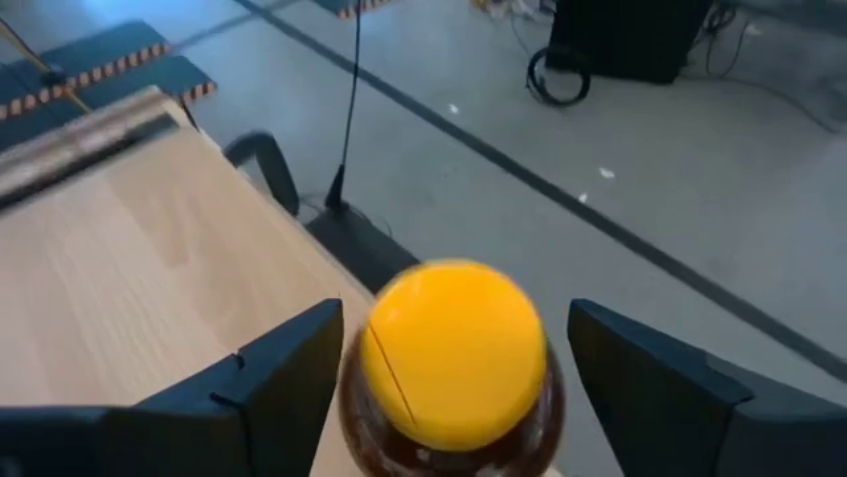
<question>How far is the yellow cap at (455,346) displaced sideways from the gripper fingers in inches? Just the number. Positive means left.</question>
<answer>0.1</answer>
